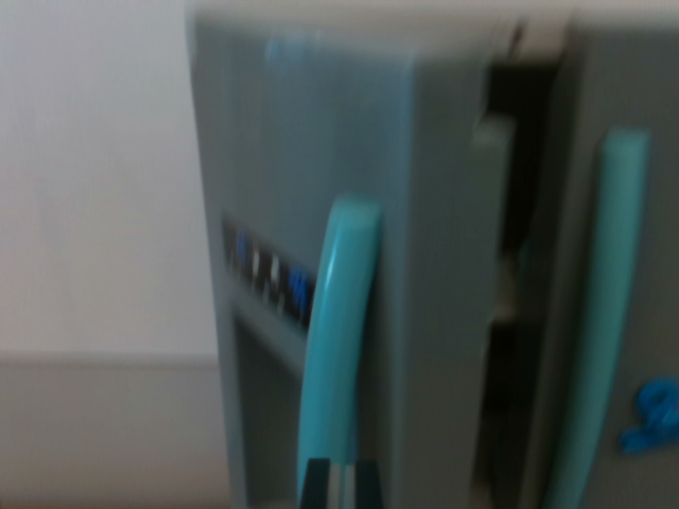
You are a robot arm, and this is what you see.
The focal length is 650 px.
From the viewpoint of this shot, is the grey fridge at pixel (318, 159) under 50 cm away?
yes
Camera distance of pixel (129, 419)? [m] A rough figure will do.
Its depth is about 0.65 m.
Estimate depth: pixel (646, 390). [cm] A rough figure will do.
It's roughly 34 cm from the lens.
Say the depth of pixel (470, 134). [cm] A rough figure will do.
21 cm from the camera.
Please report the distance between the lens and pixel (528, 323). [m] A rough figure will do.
Its depth is about 0.36 m.
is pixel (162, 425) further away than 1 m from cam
no
